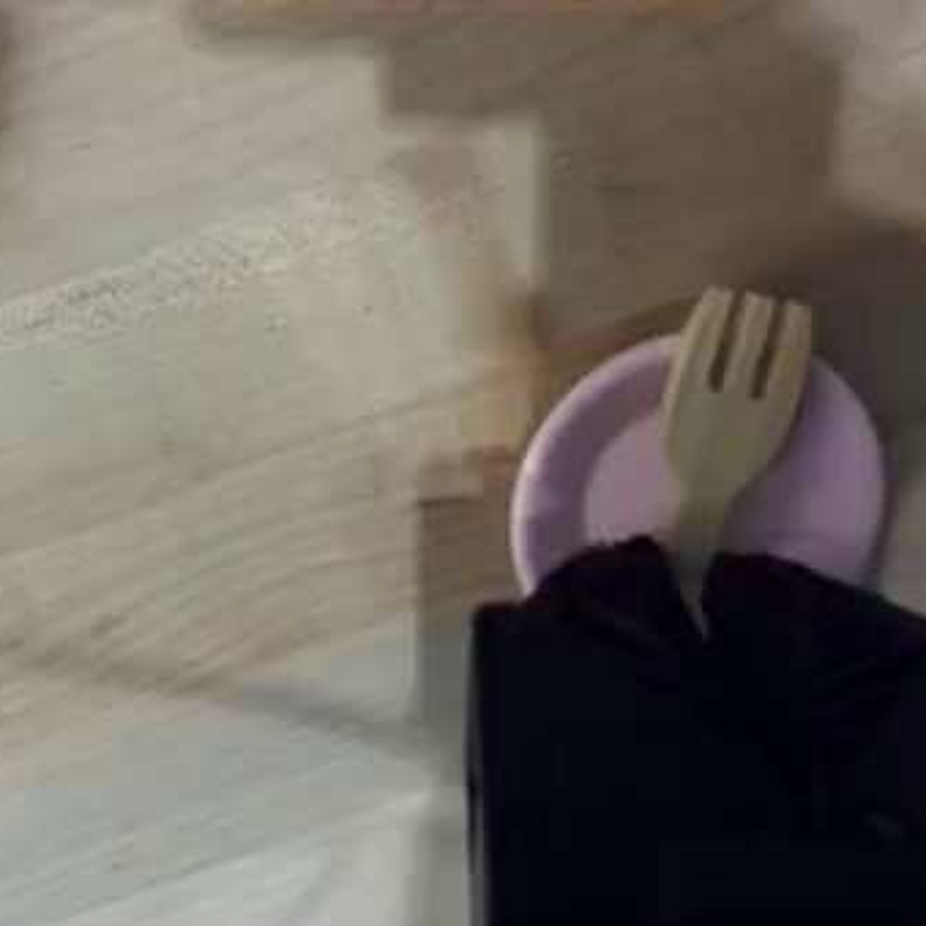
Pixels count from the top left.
### How far off is the small pale wooden fork @ (738, 378) from whoever took this picture (centimetres)? No need to be exact.
19 cm.

### Compared to 1 cm, is the small pale wooden fork @ (738, 378) wider?
Yes.

### Figure out the length of the small pale wooden fork @ (738, 378). Use centimetres. No need to be exact.
6 cm.

